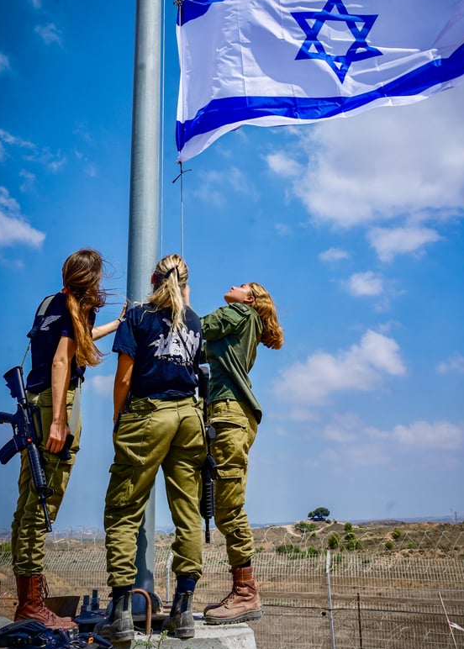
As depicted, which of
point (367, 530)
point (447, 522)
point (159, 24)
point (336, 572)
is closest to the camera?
point (159, 24)

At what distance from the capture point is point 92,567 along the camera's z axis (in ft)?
36.5

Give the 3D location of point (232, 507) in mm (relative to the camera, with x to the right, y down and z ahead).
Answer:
(3, 1042, 3633)

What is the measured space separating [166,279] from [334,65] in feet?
12.5

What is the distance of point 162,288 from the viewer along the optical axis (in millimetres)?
3532

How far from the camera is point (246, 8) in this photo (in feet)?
20.7

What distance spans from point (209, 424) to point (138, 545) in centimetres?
80

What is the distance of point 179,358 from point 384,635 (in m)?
13.1

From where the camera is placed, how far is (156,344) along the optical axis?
3.41 m

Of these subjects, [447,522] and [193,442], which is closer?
[193,442]

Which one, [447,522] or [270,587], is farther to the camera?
[447,522]

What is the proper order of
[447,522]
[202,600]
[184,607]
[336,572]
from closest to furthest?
1. [184,607]
2. [202,600]
3. [336,572]
4. [447,522]

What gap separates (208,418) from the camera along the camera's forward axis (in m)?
3.77

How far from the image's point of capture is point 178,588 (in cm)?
318

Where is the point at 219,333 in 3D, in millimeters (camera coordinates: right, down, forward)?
(-76, 55, 3973)

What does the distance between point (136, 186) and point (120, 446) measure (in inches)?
72.2

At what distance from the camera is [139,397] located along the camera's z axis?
3.33 metres

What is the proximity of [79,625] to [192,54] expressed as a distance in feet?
16.7

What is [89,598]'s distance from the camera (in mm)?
3707

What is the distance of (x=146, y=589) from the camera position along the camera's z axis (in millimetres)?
3571

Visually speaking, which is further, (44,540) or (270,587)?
(270,587)

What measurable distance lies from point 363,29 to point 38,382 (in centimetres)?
499

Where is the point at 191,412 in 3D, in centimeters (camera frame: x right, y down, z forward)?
(-22, 46, 336)
